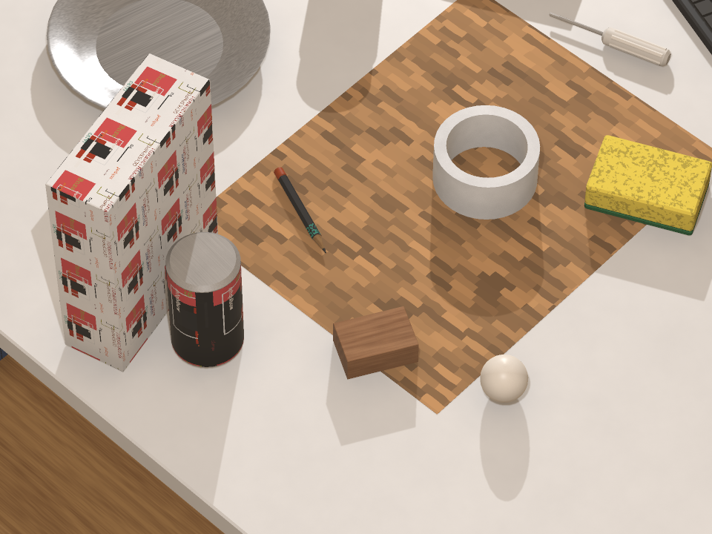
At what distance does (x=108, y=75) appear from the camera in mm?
2929

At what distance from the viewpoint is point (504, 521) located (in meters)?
2.631

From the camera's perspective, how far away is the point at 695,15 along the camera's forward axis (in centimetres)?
296.5

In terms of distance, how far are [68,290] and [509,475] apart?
42.1 centimetres

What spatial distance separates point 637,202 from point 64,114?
21.86 inches

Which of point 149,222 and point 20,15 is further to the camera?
point 20,15

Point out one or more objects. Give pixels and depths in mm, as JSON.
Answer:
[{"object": "plate", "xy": [162, 30], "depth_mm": 2964}, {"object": "screwdriver", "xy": [627, 43], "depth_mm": 2939}]

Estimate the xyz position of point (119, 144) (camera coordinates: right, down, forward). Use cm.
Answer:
(-20.1, -10.4, 257.9)

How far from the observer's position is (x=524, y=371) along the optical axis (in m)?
2.685

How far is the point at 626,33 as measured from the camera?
9.661 ft

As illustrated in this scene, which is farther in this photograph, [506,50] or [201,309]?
[506,50]

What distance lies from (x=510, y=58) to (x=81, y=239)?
21.86 inches

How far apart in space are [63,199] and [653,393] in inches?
22.13

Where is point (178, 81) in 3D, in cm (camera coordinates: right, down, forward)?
(-15.4, -16.0, 262.2)

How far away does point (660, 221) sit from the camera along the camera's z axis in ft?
9.237

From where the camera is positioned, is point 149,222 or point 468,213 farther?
point 468,213

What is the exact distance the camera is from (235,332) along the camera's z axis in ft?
8.866

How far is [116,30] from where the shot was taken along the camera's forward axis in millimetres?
2964
